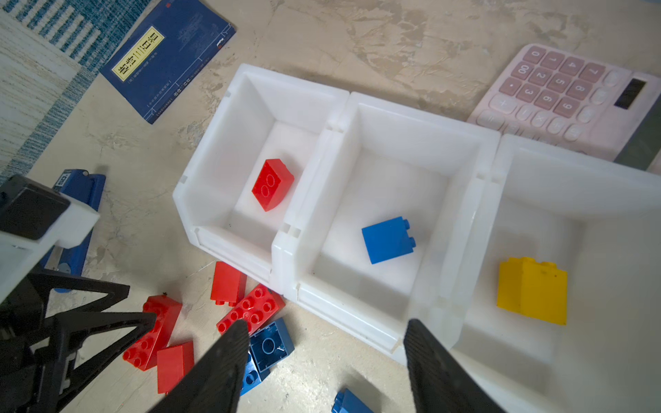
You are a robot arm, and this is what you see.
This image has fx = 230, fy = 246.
From the camera's view, would pushing the small blue plastic brick @ [389, 243] on its left side make it slide toward the yellow lego @ [531, 283]?
A) no
B) yes

B) yes

If the small blue plastic brick @ [389, 243] were pulled directly toward the yellow lego @ [531, 283], would it move to the left or right in the image?
A) left
B) right

B) right

